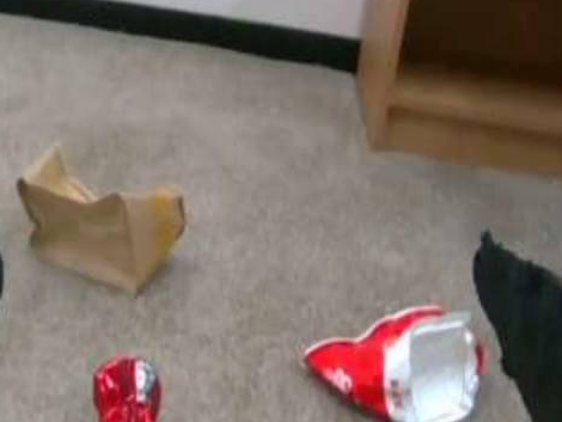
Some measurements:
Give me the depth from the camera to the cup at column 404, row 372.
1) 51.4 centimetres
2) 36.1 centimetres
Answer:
1
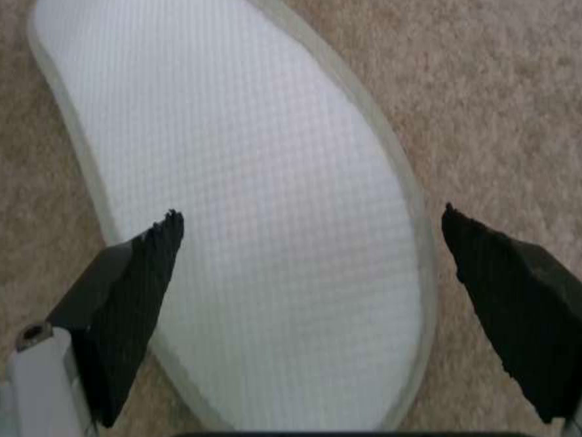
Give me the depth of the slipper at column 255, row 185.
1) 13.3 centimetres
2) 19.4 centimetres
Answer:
1
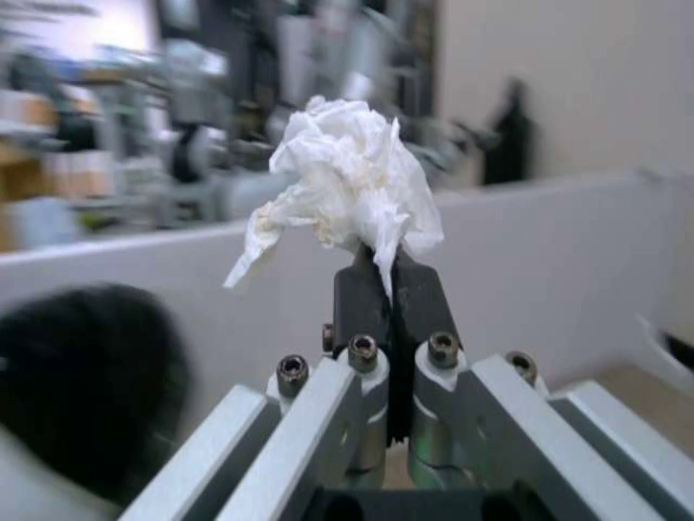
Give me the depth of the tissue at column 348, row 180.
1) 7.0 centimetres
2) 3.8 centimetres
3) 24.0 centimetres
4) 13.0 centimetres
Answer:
4
